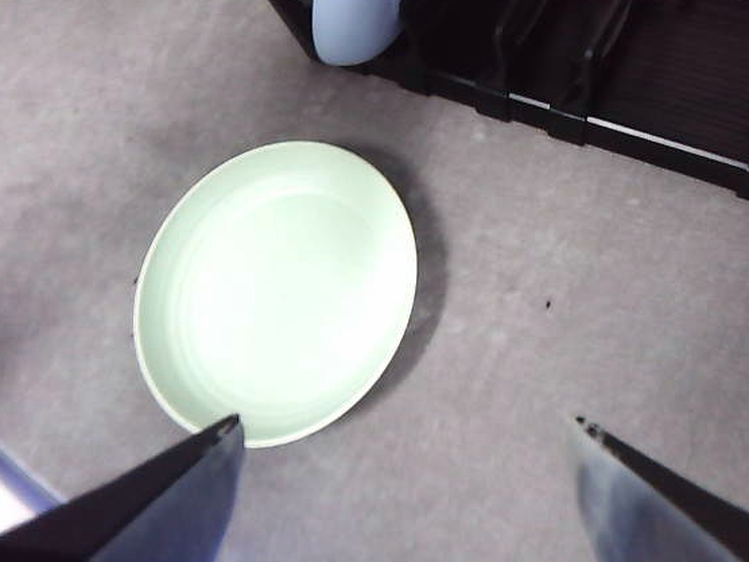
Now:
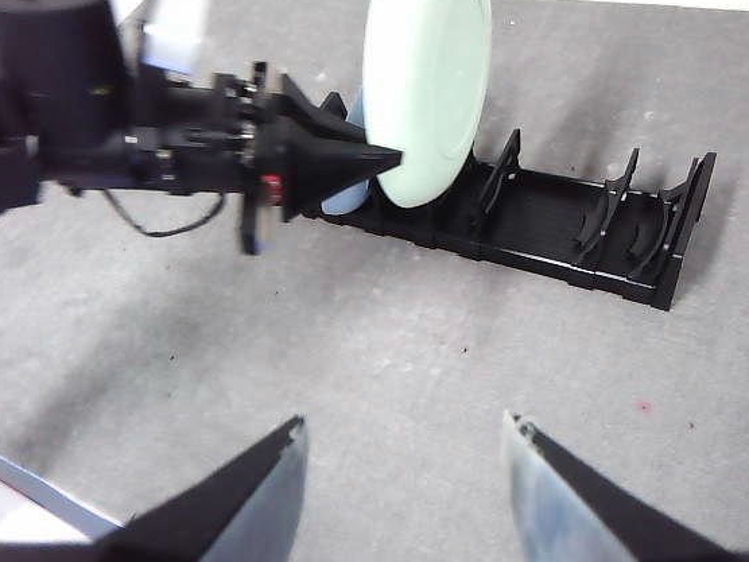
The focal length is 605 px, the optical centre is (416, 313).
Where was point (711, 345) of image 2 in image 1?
out of view
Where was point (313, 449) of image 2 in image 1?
[315, 444]
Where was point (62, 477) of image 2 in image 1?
[9, 441]
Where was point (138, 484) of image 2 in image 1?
[96, 460]
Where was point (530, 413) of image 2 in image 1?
[649, 424]
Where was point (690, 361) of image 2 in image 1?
out of view
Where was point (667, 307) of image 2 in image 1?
out of view
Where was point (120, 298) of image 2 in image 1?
[71, 186]
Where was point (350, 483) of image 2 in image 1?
[365, 500]
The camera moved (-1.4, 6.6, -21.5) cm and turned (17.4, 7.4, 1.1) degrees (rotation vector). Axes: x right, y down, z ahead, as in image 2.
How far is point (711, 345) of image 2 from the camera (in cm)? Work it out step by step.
In image 1: out of view, so can't triangulate
Depth by eye ~ 51.1 cm
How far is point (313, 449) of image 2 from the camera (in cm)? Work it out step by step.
In image 1: (315, 444)
Lens distortion: small
Without the rotation = (315, 444) rotated by (-17.4, -7.4, -1.1) degrees = (218, 669)
Disparity in y = 669 - 449 = 220 px
Pixels from centre = 669 - 313 = 356 px
Depth = (focal length * move down - pixels from centre * move ahead) / disparity = (605 * 6.6 - 356 * (-21.5)) / 220 = (3993 - (-7654)) / 220 = 11647 / 220 = 52.9 cm
